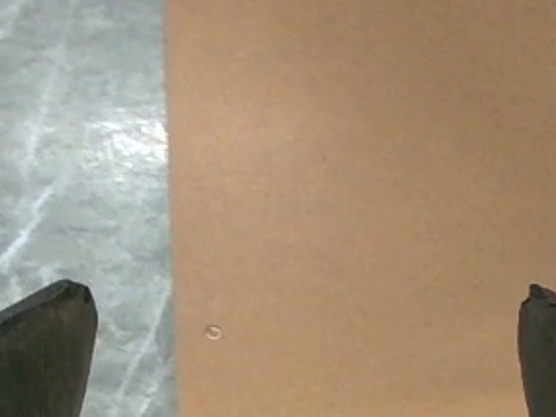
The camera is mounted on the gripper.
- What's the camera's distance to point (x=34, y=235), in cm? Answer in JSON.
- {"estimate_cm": 25.4}
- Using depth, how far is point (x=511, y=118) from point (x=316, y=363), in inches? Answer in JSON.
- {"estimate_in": 4.0}
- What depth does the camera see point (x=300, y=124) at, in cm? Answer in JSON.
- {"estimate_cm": 23.8}
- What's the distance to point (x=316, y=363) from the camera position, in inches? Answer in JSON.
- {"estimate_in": 11.0}
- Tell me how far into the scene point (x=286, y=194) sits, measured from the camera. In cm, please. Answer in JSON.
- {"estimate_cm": 24.8}
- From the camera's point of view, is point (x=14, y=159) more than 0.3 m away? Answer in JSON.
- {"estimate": false}
